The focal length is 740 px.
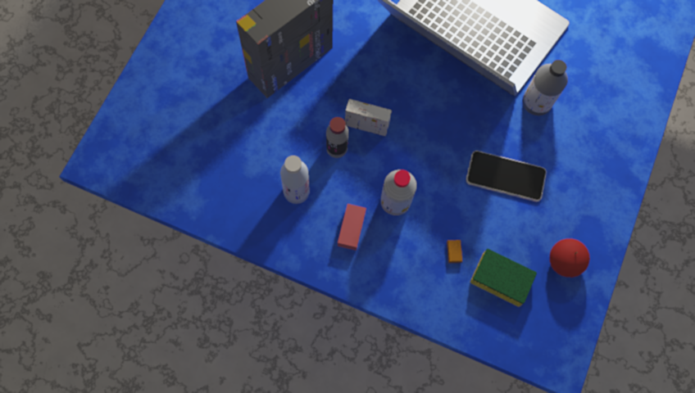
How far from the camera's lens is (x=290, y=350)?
227.5 cm

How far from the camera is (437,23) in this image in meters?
1.585

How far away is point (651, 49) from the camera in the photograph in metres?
1.593

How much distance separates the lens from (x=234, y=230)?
144.0 cm

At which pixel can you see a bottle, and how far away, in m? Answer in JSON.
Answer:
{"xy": [545, 88], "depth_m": 1.432}

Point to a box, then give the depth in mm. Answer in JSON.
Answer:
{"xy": [284, 39], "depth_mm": 1383}

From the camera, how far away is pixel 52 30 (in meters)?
2.605

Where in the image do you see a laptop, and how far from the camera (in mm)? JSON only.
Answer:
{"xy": [487, 33], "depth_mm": 1579}

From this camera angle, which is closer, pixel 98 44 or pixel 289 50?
pixel 289 50

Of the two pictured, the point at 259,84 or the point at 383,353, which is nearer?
the point at 259,84

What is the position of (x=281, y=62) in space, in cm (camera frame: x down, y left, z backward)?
(-26.4, 13.0, -144.8)

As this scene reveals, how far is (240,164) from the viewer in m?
1.484

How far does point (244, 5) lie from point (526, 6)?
61.4 centimetres

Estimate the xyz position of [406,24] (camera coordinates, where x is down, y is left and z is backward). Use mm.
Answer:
(-371, -128, -1591)

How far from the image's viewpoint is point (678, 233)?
2.428 meters

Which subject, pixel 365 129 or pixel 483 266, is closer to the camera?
pixel 483 266

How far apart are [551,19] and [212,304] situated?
4.389ft

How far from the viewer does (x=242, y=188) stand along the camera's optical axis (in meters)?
1.467

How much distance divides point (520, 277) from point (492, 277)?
0.179ft

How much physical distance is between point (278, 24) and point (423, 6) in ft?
1.317
